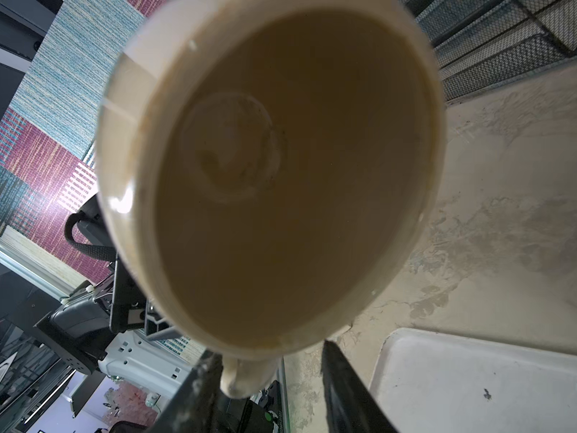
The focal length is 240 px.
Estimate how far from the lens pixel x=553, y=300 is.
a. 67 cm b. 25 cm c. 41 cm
b.
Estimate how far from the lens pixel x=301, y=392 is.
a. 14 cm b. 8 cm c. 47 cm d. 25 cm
c.
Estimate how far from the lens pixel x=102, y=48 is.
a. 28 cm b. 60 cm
b.
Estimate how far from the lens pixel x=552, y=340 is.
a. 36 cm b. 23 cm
b.
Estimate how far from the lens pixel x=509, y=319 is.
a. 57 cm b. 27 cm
b.
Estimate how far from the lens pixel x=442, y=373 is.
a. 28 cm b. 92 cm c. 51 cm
a.
